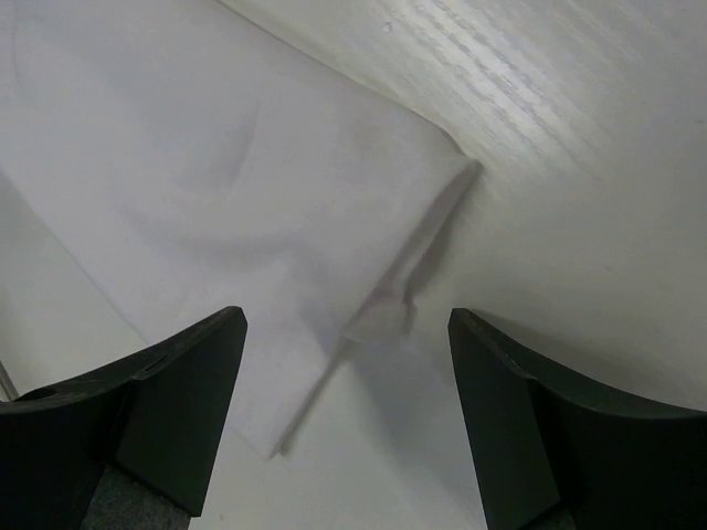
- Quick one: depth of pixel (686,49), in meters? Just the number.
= 0.103
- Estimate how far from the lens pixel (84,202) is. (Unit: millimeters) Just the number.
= 243
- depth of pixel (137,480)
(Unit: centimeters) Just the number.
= 8.1
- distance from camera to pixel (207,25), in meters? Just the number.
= 0.181
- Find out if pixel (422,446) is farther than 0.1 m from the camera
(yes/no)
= yes
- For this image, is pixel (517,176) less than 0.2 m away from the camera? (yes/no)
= yes
